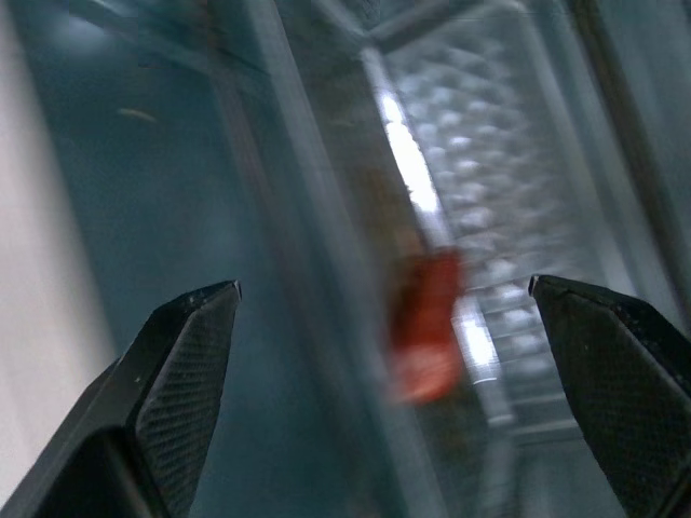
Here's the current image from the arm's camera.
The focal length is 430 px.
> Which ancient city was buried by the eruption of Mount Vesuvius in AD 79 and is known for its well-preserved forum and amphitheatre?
Pompeii
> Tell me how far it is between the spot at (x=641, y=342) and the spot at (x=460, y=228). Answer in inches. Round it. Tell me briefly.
About 11 in apart.
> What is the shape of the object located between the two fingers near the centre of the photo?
The object is elongated with rounded ends.
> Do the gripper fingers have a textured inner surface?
Yes, they do.
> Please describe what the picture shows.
The picture is a blurred view between two black gripper fingers, showing a red object beside a shiny, bumpy grey surface and a dark teal area.
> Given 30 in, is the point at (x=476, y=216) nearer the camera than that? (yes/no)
Yes.
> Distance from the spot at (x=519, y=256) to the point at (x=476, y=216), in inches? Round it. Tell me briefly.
I'd say 2 in.
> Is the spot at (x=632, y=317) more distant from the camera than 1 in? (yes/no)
Yes.
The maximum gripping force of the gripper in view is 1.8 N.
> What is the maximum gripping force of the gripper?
The maximum gripping force of the gripper is 1.8 N.
